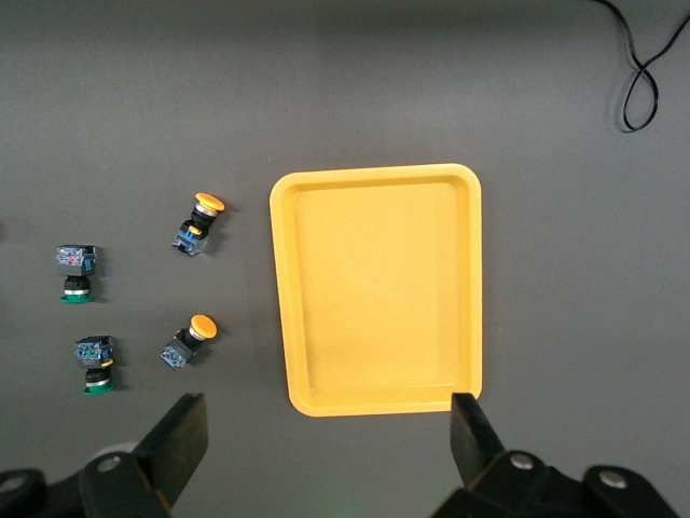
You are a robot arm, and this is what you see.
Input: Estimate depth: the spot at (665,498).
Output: 615 millimetres
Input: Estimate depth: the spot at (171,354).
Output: 579 millimetres
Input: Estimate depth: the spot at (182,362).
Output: 579 millimetres
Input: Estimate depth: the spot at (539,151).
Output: 532 millimetres
